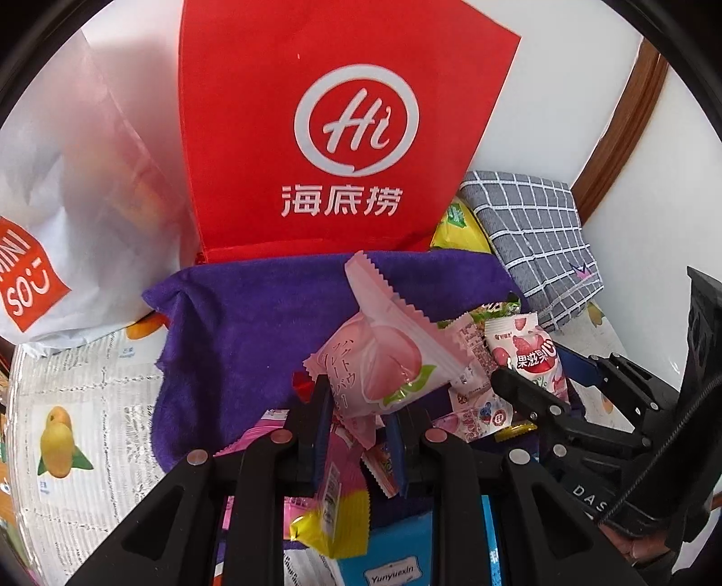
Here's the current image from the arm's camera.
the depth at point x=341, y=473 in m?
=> 0.12
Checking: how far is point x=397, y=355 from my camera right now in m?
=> 0.09
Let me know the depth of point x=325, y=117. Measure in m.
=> 0.14
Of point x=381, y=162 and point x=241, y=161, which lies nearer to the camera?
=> point x=241, y=161
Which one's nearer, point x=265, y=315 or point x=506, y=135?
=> point x=265, y=315
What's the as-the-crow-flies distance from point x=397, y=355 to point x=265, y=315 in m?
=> 0.17
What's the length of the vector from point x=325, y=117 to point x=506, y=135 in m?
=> 0.32
